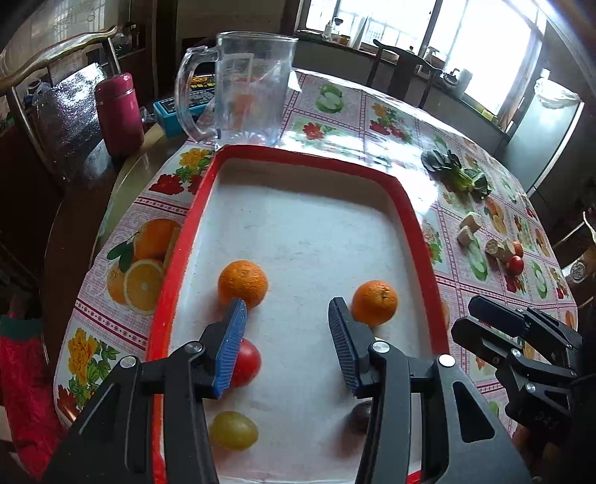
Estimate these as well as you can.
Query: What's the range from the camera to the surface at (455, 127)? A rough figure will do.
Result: 115 centimeters
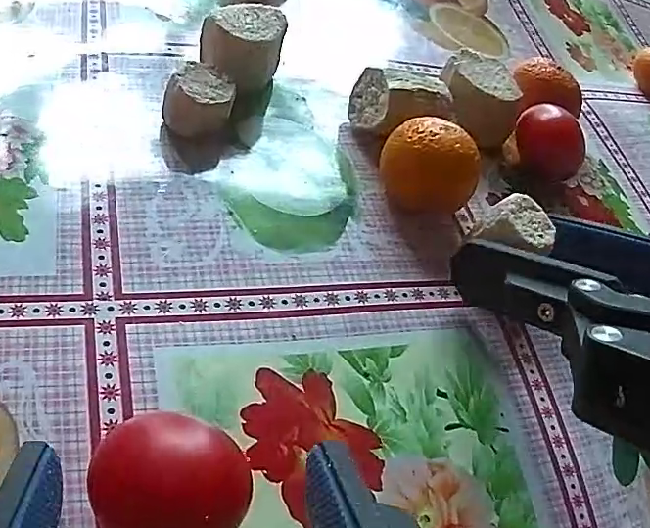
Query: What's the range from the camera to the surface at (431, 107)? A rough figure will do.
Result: 21 centimeters
